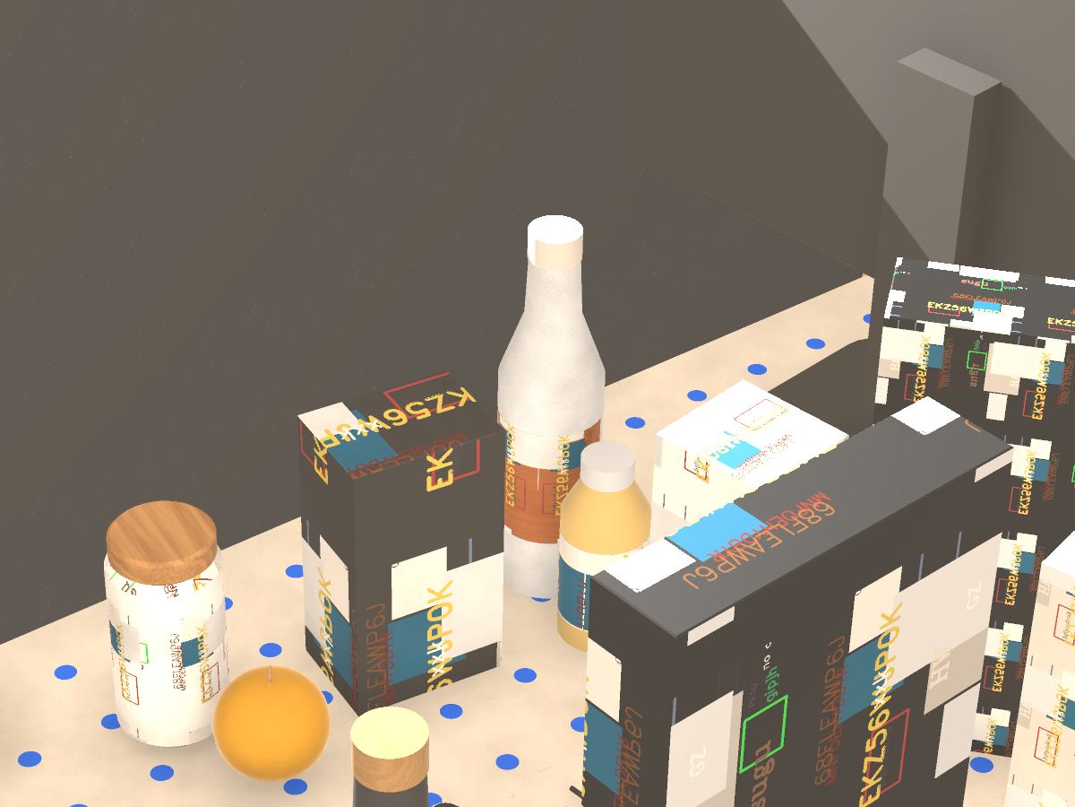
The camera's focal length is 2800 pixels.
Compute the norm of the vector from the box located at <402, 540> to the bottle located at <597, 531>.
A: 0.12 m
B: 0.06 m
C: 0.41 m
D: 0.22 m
A

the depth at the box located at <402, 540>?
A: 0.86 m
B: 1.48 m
B

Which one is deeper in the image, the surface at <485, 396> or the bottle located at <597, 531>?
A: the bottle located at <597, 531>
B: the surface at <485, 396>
B

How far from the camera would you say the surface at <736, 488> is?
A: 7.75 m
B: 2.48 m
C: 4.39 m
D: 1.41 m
D

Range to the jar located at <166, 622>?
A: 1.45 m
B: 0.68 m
A

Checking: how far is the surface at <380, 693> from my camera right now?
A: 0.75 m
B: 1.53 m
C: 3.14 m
B

